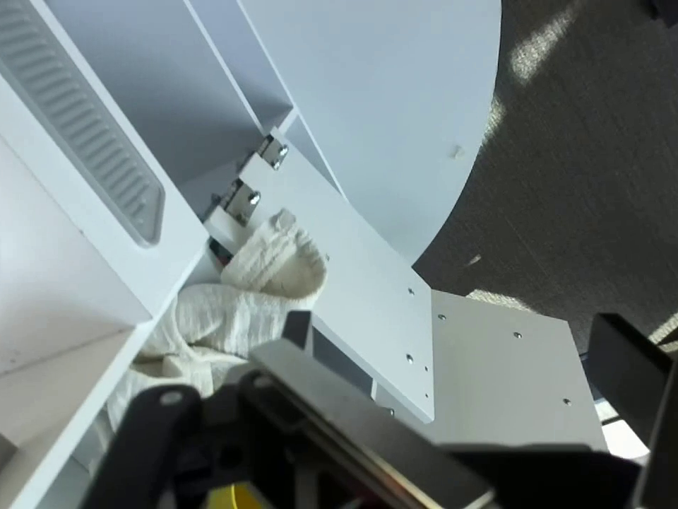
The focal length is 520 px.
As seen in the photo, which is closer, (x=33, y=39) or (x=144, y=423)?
(x=144, y=423)

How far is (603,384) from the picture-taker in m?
0.150

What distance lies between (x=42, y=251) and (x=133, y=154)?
7.4 centimetres

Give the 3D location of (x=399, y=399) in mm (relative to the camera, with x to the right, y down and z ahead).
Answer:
(54, 129, 459)

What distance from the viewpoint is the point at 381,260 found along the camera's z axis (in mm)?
549

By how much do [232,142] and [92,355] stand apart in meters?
0.243

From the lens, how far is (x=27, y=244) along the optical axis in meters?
0.255

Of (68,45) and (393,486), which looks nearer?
(393,486)

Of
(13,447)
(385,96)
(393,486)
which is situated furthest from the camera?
(385,96)

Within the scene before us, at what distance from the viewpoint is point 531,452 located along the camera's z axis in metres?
0.093

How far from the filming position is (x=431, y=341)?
0.553 m

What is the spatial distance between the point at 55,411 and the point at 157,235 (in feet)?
0.341

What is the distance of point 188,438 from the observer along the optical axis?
97mm

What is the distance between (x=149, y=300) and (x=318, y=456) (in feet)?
0.693

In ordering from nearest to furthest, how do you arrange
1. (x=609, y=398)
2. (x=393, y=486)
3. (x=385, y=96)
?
(x=393, y=486) < (x=609, y=398) < (x=385, y=96)

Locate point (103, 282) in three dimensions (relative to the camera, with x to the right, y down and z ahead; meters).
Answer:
(-0.118, 0.014, 0.264)

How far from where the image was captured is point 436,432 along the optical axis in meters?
0.498

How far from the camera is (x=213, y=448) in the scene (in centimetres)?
10.9

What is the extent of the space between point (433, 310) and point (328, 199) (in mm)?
206

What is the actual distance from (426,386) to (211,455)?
40.9 cm

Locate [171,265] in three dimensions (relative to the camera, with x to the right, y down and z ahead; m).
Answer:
(-0.098, 0.006, 0.307)

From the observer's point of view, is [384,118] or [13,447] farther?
[384,118]

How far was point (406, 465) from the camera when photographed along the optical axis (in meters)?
0.080
